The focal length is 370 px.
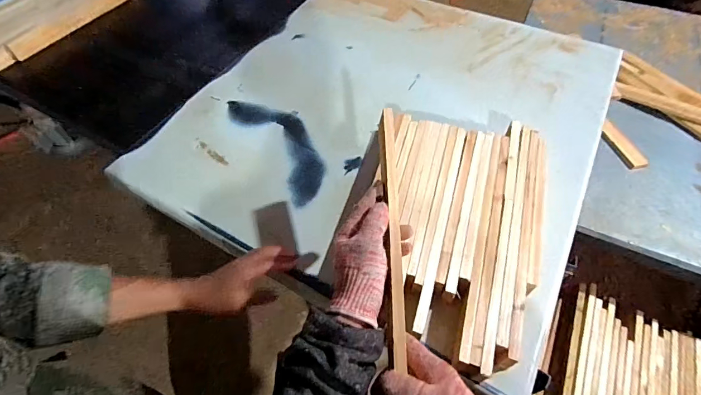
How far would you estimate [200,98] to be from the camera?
2.792 ft

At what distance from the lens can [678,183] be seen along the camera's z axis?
3.247 feet

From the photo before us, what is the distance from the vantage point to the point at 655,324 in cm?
92.4

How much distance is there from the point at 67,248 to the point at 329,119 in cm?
129.1

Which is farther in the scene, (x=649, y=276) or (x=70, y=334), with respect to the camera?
(x=649, y=276)

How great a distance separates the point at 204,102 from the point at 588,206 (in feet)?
3.150

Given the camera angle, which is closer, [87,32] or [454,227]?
[454,227]

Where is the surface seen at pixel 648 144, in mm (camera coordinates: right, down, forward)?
(831, -147, 1051)

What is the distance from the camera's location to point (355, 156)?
0.733 m

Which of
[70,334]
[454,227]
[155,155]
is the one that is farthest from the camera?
[155,155]

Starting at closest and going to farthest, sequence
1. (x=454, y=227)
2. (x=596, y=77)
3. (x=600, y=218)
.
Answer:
1. (x=454, y=227)
2. (x=596, y=77)
3. (x=600, y=218)

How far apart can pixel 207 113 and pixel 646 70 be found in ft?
4.563

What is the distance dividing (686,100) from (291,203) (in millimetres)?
1247

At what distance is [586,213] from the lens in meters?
0.915

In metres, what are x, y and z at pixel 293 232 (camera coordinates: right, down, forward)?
(-0.101, 0.060, 0.644)

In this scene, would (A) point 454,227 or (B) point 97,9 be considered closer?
(A) point 454,227

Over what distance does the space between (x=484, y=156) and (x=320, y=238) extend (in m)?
0.327

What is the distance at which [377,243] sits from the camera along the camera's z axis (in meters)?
0.426

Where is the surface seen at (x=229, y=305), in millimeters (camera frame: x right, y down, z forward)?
(-178, 158, 535)

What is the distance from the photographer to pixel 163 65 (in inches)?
35.27

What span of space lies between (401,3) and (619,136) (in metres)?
0.736

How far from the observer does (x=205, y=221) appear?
65.5 centimetres

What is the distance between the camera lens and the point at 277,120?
800 millimetres
